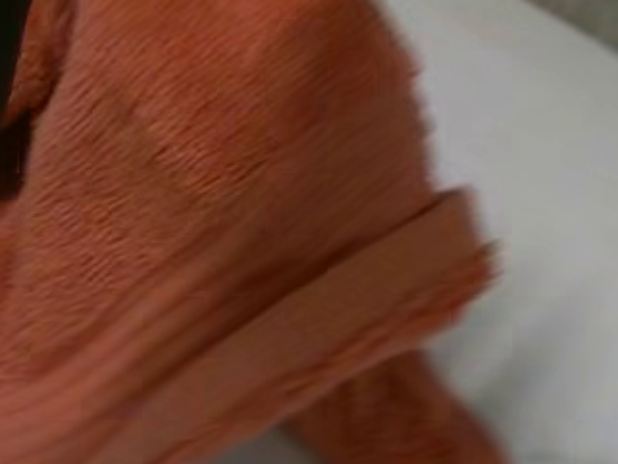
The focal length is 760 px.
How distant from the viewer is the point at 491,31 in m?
0.60

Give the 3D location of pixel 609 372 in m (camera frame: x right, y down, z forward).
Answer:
(0.119, 0.056, 0.300)

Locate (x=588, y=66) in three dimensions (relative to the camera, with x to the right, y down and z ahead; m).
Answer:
(0.236, -0.139, 0.613)

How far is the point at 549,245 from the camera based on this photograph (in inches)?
14.16

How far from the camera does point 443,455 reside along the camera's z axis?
23.3 cm

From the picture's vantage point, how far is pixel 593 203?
409mm

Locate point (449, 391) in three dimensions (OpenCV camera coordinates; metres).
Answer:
(0.048, 0.054, 0.263)

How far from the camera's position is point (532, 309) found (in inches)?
12.49

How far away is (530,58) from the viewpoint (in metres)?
0.57

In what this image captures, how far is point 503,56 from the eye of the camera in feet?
1.82

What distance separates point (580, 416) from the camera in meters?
0.28

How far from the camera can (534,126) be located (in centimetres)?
46.6
